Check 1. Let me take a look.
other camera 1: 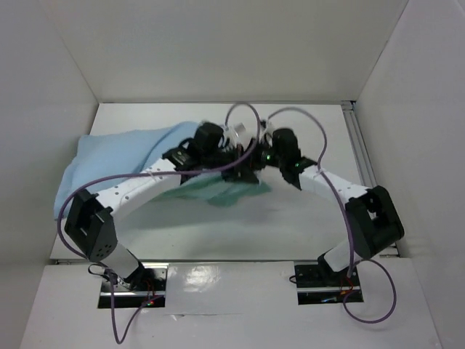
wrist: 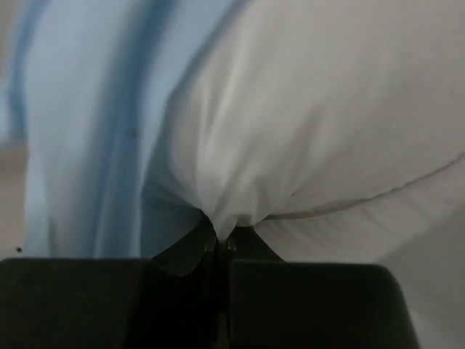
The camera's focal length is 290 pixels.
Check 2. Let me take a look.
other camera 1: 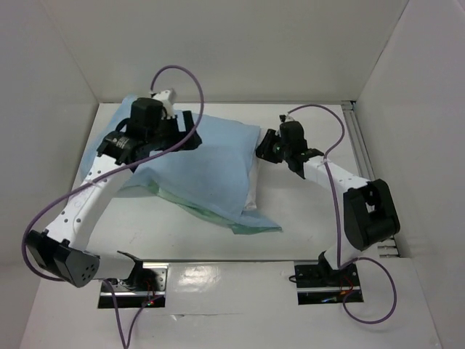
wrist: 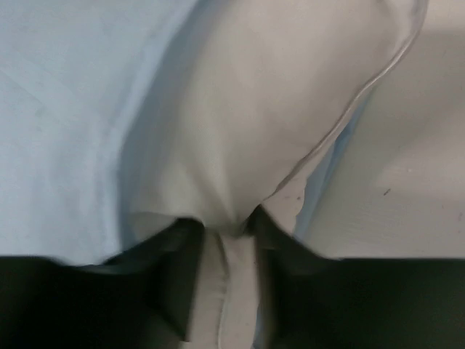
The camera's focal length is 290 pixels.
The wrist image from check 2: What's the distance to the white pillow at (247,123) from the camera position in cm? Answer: roughly 17.1 cm
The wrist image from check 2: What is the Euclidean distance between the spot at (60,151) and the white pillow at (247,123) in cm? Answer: roughly 18.9 cm
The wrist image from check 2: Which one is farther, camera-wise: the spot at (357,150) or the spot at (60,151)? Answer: the spot at (60,151)
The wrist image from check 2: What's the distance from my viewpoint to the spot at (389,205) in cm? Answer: roughly 21.0 cm
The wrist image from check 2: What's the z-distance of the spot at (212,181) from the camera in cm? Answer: roughly 14.4 cm
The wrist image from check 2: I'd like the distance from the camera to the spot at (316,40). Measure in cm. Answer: roughly 18.6 cm
